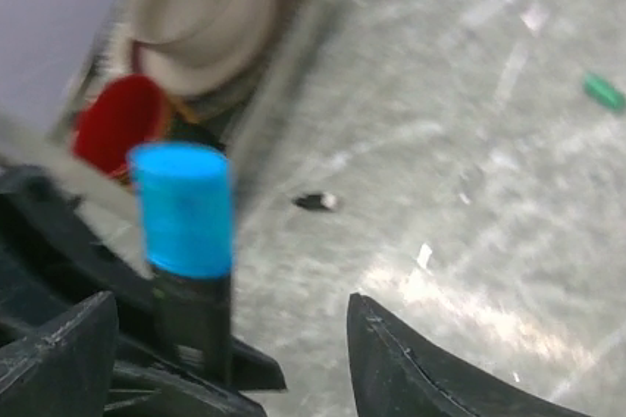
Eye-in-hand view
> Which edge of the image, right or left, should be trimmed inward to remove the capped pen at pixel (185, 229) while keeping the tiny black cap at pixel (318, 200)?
left
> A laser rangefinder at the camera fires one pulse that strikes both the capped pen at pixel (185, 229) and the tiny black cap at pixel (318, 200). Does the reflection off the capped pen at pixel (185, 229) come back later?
no
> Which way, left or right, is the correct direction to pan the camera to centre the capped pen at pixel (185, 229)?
left
